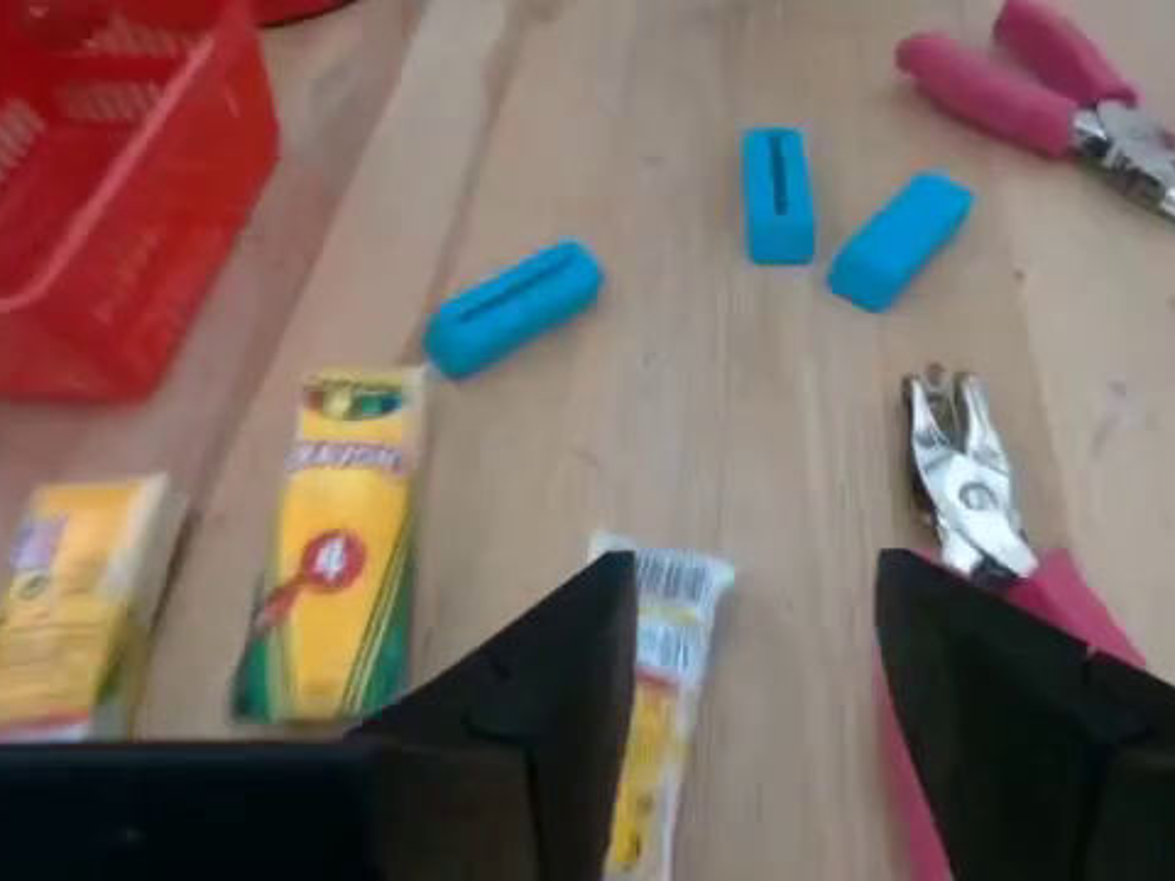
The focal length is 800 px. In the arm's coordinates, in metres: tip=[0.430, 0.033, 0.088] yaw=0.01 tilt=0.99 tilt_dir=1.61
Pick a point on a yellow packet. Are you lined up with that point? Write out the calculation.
Yellow packet: pixel (664, 686)
Where the gripper would land, going straight down: (740, 757)
Gap right in the picture ≈ -0.016 m
Gap up in the picture ≈ 0.010 m
Picture right, in the arm's axes = (cos(yaw), sin(yaw)) = (cos(0.01), sin(0.01)) = (1.000, 0.010)
Picture up, in the arm's axes = (-sin(yaw), cos(yaw)) = (-0.010, 1.000)
Move = gap right × picture right + gap up × picture up = -0.016 × (1.000, 0.010) + 0.010 × (-0.010, 1.000) = (-0.016, 0.010) m
Goal = tip + move = (0.430, 0.033) + (-0.016, 0.010) = (0.414, 0.043) m
Distance to move = √((-0.016)² + 0.010²) = 0.019 m
Lined up (within 0.02 m)? 0.019 < 0.02, so yes
